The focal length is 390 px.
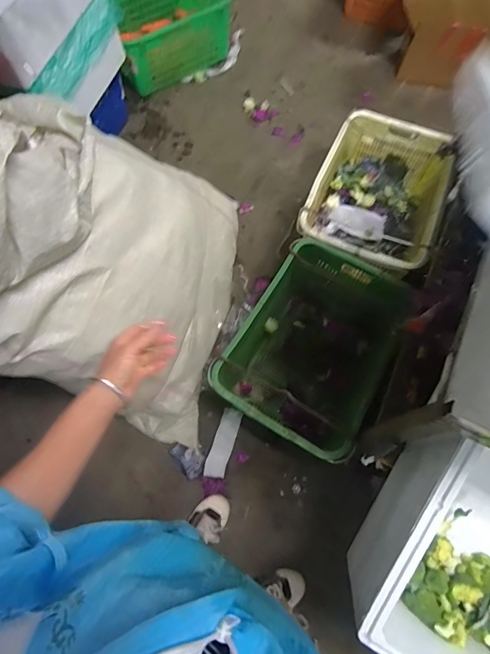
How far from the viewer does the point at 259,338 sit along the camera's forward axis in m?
1.398

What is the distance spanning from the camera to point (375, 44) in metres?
1.949

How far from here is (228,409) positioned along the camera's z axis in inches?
53.13

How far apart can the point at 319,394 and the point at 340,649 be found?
0.718 meters

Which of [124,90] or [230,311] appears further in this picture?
[124,90]

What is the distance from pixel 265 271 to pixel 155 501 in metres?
0.908

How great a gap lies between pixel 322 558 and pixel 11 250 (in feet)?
3.913

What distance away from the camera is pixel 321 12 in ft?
6.636

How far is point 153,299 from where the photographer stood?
1.013 metres

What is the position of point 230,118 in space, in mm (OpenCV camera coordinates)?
(-66, -960, 1784)

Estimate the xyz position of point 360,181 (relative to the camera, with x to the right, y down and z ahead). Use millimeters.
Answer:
(449, -571, 1533)

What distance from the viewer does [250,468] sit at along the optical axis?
1.302 metres

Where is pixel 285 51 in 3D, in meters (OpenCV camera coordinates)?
(0.207, -1.400, 1.963)

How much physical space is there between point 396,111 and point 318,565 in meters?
1.942

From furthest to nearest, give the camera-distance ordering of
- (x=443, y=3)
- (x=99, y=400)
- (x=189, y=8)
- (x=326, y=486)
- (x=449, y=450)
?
(x=189, y=8) > (x=443, y=3) > (x=326, y=486) > (x=449, y=450) > (x=99, y=400)

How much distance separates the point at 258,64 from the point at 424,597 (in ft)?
7.126

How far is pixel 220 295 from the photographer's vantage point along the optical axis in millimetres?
1337

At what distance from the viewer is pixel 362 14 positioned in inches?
74.72

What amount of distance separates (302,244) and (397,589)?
0.917 meters

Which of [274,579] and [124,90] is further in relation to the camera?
[124,90]

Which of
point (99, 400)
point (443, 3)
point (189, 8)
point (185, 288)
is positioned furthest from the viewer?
point (189, 8)

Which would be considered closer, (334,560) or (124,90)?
(334,560)

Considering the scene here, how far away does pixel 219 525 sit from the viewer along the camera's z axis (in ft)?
3.933
